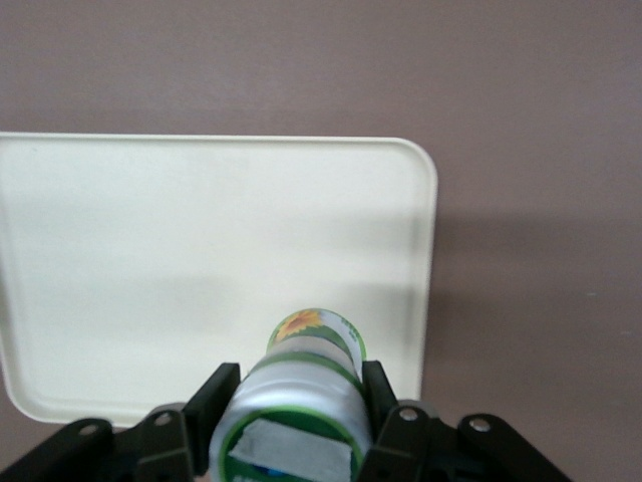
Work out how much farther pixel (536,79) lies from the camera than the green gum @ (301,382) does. 6.4 inches
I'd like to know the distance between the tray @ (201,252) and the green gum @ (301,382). 9.2 inches
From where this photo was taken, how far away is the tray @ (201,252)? 13.1 inches
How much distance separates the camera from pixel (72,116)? 12.4 inches
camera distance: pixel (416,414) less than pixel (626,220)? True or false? true
